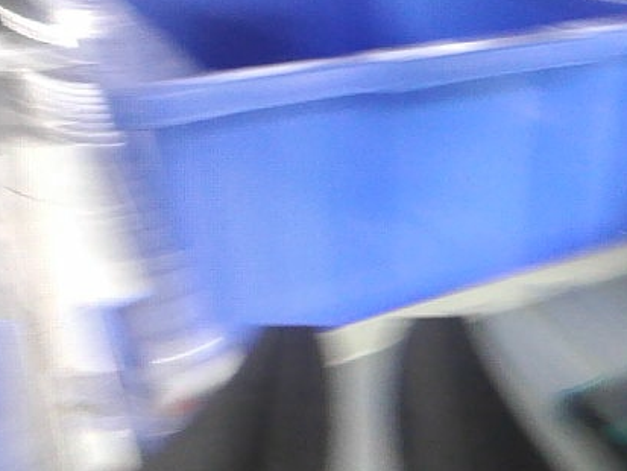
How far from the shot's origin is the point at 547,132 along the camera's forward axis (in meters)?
0.44

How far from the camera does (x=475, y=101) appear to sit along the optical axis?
0.41 m

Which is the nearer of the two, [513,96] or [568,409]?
[568,409]

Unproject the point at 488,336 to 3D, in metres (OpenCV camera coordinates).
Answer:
(0.101, 0.059, 0.437)

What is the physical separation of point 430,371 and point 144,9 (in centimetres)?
71.9

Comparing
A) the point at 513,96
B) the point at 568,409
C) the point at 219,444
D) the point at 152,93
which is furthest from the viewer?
the point at 513,96

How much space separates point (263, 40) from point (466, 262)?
0.45 meters

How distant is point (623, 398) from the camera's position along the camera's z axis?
1.165ft

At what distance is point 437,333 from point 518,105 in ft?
1.12

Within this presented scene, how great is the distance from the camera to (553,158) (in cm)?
45.3

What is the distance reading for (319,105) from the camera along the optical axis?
1.205ft

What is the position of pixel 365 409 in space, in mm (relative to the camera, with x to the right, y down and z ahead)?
(27, 90, 398)

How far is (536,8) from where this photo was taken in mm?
551

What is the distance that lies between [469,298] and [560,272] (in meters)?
0.07

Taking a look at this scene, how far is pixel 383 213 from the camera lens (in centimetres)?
41.6

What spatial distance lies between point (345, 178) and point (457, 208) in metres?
0.08

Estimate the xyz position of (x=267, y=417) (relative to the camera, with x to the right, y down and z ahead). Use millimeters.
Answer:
(-5, 21, 91)

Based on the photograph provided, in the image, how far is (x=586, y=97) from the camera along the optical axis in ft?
1.44

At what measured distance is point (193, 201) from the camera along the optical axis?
0.36 metres

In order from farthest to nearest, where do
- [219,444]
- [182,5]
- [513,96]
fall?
[182,5] > [513,96] > [219,444]

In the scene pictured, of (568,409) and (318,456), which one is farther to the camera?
(568,409)

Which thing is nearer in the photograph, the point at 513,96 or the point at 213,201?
the point at 213,201

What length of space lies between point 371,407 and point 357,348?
0.144 feet
